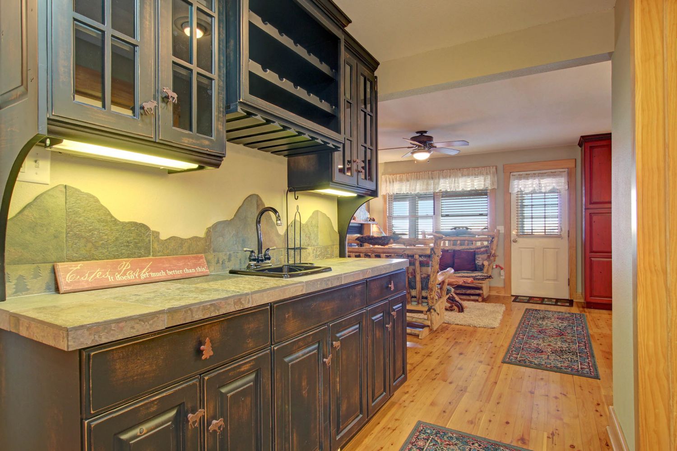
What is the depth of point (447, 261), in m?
6.46
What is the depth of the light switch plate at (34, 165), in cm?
124.7
